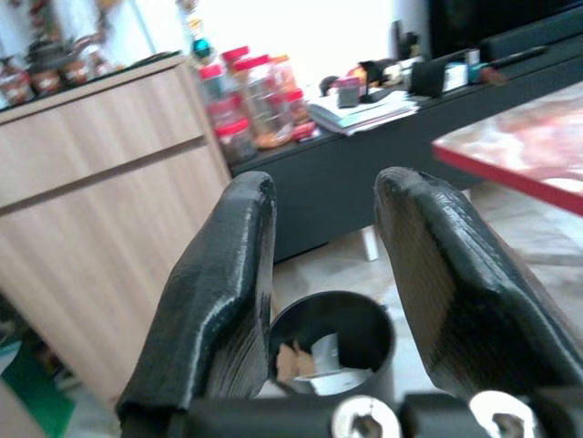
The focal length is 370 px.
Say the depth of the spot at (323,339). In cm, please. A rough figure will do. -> About 93cm from the camera.
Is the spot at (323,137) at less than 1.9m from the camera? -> yes
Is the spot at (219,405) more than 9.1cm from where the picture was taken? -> no
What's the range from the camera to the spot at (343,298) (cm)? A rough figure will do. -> I'd estimate 87cm.
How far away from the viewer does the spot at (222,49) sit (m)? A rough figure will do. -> That's 1.23m.
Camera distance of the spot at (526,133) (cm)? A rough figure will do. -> That's 39cm.
